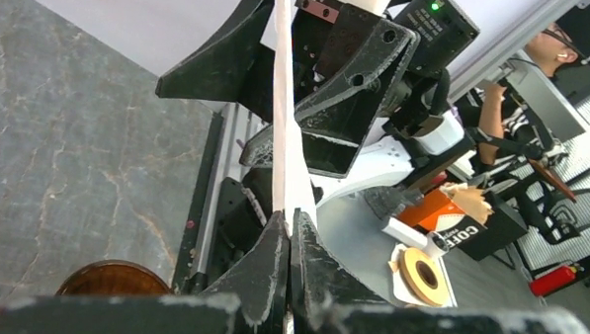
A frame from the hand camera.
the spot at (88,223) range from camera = 46 centimetres
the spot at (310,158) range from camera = 27 centimetres
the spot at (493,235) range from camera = 314 centimetres
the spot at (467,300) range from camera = 276 centimetres
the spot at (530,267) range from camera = 389 centimetres
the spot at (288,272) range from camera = 10 centimetres
